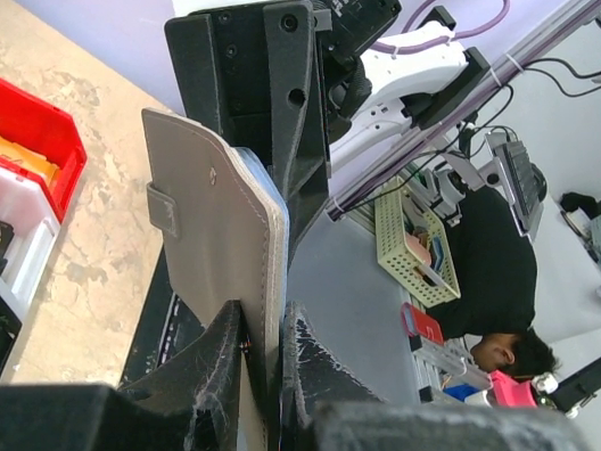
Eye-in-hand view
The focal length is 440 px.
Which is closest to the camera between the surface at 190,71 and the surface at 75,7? surface at 190,71
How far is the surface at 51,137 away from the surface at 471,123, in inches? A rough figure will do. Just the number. 29
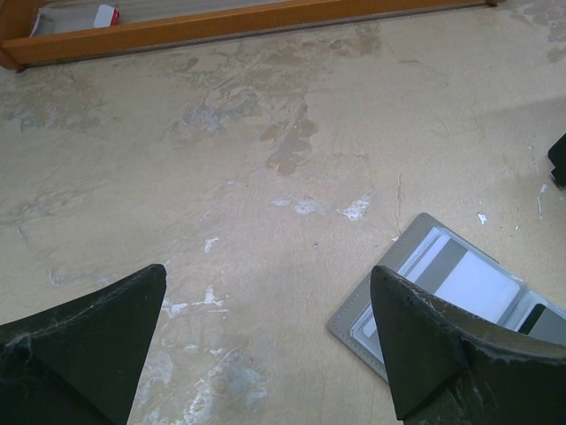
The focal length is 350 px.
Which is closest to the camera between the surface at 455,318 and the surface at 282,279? surface at 455,318
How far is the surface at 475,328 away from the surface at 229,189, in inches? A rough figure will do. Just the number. 8
